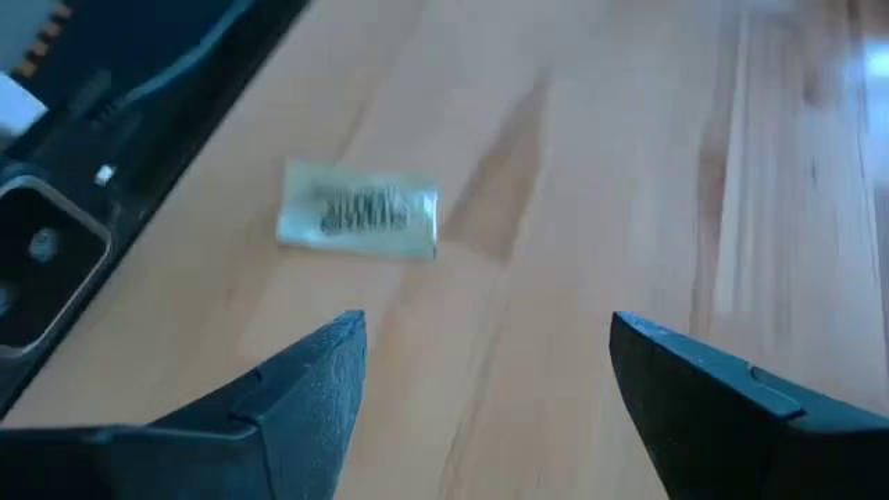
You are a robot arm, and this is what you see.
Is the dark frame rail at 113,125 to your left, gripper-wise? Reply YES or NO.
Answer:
YES
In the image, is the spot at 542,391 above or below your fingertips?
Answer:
In the image, the spot at 542,391 is below the fingertips.
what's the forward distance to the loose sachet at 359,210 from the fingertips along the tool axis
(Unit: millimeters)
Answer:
That'd be 79 mm.
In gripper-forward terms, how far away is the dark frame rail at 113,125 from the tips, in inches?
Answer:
It's 3.0 in.
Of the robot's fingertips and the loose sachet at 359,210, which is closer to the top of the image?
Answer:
The loose sachet at 359,210 is nearer the top of the image than the robot's fingertips.
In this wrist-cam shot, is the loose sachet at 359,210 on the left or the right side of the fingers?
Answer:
That's left.
